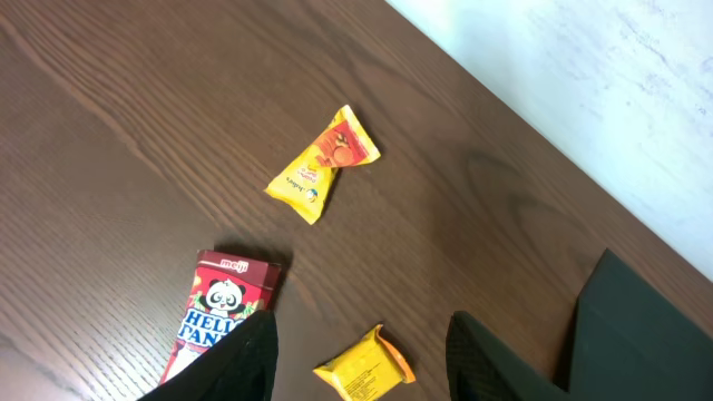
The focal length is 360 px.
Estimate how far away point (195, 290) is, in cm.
31.3
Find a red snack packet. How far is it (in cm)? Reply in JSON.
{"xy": [234, 279], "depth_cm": 32.0}
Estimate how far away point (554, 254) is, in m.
0.434
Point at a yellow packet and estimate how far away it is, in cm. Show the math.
Position in the image: (342, 148)
Edges: (291, 204), (362, 129)
Size in the image = sqrt((362 - 291)^2 + (204 - 129)^2) = 103 px
True size ≈ 11.0 cm
Depth = focal length * true size / size in the image = 360 * 11.0 / 103 = 38.4 cm
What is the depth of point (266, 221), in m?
0.384
